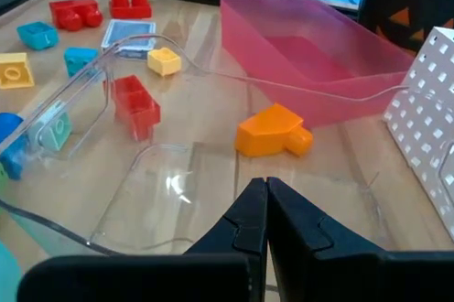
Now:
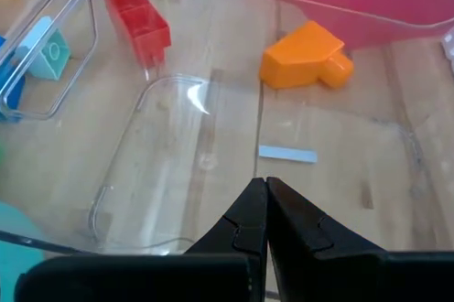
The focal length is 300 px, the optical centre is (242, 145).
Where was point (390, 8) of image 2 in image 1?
[336, 93]
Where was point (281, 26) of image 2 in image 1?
[252, 110]
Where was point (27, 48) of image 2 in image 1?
[41, 123]
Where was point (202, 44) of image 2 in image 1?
[186, 122]
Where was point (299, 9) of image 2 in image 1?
[267, 97]
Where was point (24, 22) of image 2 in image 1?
[34, 105]
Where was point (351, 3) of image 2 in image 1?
[305, 89]
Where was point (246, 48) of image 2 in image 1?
[224, 125]
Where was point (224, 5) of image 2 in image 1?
[205, 93]
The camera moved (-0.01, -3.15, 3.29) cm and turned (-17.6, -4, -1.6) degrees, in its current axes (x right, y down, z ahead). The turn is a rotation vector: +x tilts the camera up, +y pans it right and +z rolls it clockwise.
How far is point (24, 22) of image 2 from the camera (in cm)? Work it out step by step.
Match in image 1: (34, 105)
Lens distortion: small
Corrected for the turn = (34, 105) rotated by (17.6, 4, 1.6) degrees = (48, 2)
Parallax in x = 48 − 24 = 24 px
Pixels from centre = 48 − 242 = -194 px
Depth = (focal length × move right − pixels from centre × move ahead) ÷ parallax = (300 × (-0.01) − (-194) × 3.29) ÷ 24 = (-3 − (-638.26)) ÷ 24 = 635.26 ÷ 24 = 26.5 cm
